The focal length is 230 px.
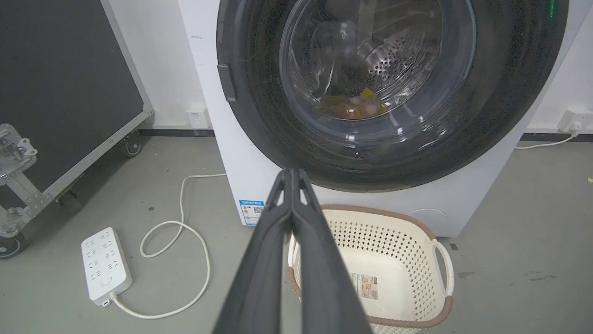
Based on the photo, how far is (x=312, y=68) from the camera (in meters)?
0.420

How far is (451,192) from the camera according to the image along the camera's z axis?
20.25 inches

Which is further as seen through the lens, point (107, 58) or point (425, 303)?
point (107, 58)

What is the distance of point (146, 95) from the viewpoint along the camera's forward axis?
1079mm

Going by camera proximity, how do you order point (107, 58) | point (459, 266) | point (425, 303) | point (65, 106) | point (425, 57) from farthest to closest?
point (107, 58), point (65, 106), point (459, 266), point (425, 303), point (425, 57)

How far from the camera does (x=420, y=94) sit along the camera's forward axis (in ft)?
1.359

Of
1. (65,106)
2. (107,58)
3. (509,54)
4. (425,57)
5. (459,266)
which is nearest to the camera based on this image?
(509,54)

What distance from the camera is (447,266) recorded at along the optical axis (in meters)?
0.413

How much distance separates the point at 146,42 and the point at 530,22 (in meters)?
1.191

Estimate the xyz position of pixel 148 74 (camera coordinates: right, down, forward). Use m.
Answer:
(-0.671, -0.401, 1.021)

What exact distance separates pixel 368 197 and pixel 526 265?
0.470 meters

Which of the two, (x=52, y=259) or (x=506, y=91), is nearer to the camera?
(x=506, y=91)

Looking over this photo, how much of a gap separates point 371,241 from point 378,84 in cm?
40.2

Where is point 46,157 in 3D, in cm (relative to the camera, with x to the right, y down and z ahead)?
(-77.4, -1.5, 66.5)

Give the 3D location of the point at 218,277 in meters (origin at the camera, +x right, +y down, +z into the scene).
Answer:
(-0.204, 0.306, 0.599)

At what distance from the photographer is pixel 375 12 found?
1.151 feet

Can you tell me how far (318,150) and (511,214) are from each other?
705mm

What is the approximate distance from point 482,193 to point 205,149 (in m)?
1.055

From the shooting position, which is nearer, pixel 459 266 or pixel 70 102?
pixel 459 266

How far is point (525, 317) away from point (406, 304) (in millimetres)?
269

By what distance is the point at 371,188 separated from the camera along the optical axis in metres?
0.476

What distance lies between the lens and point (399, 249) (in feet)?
1.887

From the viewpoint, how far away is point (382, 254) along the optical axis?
60.5cm
